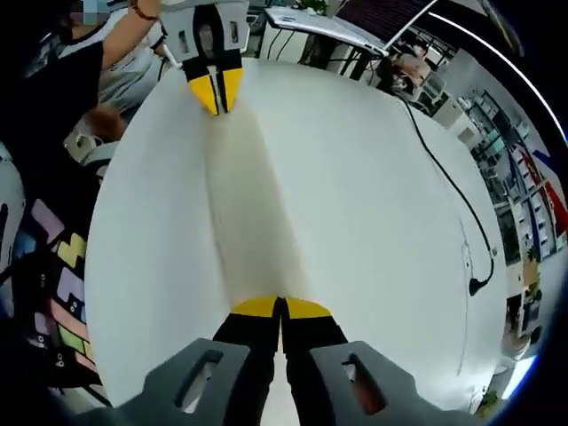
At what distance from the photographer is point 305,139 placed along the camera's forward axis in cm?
22.9

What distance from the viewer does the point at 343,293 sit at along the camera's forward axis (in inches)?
6.39

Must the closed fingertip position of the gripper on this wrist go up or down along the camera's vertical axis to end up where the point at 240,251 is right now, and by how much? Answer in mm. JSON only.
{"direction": "up", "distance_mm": 22}

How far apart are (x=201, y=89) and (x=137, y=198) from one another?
130mm

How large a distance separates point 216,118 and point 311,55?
229.7 centimetres

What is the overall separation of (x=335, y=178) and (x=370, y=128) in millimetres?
160

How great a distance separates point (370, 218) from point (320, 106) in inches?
7.95

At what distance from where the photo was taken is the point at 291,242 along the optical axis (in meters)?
0.17

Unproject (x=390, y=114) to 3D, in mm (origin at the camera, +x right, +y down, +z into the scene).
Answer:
(248, -224, 335)

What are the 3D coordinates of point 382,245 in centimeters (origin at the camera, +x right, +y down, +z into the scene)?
(11.5, 3.7, 19.2)

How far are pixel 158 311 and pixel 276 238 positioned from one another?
130mm

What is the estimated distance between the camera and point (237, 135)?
209 mm

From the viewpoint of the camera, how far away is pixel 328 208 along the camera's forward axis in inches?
7.69

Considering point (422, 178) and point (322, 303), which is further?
point (422, 178)

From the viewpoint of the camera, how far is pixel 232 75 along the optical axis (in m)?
0.15

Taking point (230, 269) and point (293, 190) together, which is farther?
point (293, 190)

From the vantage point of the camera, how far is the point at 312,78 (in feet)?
1.04

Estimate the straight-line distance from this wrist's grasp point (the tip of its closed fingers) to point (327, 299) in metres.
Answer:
0.05

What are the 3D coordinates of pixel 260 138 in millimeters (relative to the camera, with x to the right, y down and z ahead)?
(-26, -91, 214)

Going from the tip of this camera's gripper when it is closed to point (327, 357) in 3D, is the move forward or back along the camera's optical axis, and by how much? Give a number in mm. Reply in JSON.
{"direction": "back", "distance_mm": 76}

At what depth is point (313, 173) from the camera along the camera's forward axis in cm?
20.9

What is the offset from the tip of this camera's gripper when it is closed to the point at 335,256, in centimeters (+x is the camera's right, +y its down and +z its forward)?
(4.1, -1.2, 4.8)

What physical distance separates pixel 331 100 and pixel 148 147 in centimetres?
30.4

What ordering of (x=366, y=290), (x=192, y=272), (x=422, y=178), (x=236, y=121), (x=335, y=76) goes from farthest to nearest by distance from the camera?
(x=335, y=76) → (x=422, y=178) → (x=236, y=121) → (x=366, y=290) → (x=192, y=272)

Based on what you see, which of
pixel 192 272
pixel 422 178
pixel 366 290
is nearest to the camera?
pixel 192 272

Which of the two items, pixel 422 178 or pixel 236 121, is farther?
pixel 422 178

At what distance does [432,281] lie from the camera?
0.622ft
